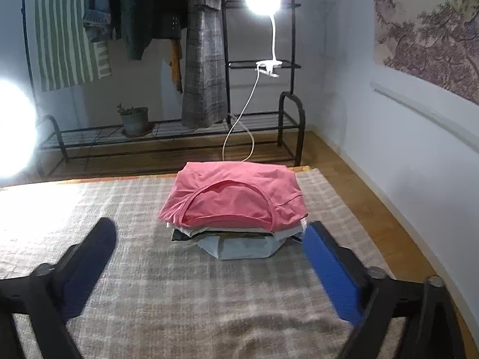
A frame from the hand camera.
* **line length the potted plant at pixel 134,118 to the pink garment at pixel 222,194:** 80.7 cm
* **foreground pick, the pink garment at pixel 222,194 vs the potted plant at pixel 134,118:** The pink garment
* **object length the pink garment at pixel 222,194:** 25.4 cm
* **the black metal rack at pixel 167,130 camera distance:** 123.1 cm
